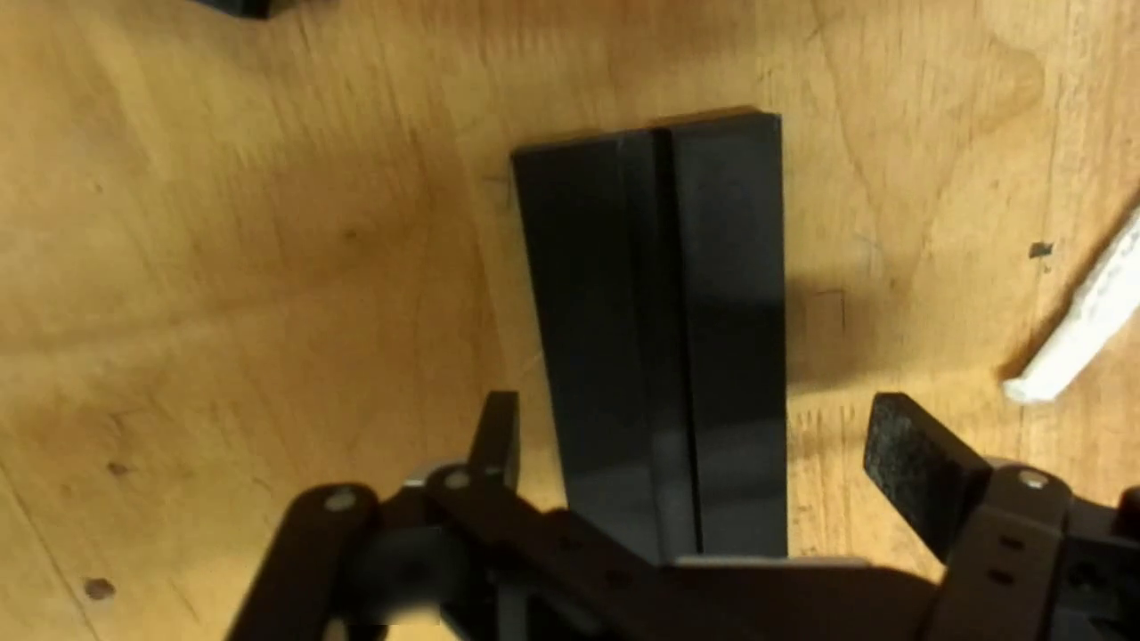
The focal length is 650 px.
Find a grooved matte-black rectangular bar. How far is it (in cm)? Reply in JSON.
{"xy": [726, 148], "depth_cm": 15.6}
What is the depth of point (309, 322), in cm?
18.1
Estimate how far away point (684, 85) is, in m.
0.162
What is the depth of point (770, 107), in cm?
16.5
